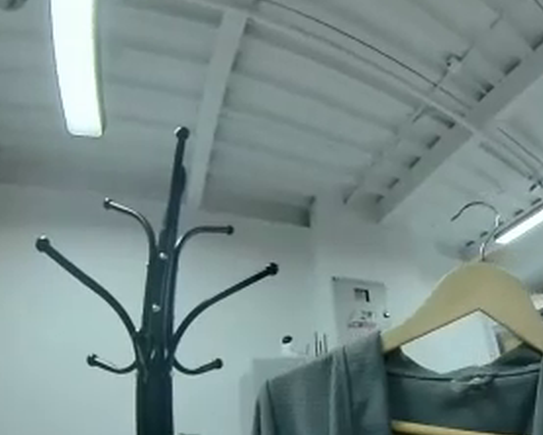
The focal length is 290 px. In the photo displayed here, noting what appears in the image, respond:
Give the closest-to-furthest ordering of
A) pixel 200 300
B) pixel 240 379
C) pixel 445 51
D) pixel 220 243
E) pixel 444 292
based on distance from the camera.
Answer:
pixel 444 292 → pixel 445 51 → pixel 240 379 → pixel 200 300 → pixel 220 243

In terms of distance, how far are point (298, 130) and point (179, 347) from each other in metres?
1.526

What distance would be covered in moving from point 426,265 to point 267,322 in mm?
1698

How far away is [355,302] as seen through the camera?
1.935m

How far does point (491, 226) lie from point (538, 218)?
0.925 metres

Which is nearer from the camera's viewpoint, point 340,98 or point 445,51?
point 445,51

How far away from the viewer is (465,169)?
2050mm

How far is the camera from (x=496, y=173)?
2.028 meters

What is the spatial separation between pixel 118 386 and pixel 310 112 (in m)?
1.930

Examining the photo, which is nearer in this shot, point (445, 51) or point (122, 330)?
point (445, 51)

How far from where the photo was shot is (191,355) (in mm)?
1706

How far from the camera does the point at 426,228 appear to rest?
8.978 feet

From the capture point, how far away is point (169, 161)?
223.3 centimetres

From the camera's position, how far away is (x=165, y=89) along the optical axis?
1787mm

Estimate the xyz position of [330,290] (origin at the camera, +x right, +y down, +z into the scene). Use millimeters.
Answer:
(384, 493, 1950)

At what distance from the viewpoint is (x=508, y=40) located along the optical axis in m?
1.244

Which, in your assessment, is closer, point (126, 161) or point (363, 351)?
point (363, 351)

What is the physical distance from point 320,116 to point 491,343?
8.726 feet

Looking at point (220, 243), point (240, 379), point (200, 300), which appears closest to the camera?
point (240, 379)

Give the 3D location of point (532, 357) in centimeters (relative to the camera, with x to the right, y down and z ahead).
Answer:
(21.1, 10.9, 16.2)

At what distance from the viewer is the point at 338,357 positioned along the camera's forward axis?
0.779ft

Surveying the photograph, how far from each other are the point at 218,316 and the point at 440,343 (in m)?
1.812

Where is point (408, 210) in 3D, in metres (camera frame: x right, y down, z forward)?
(1.137, -0.096, 2.355)
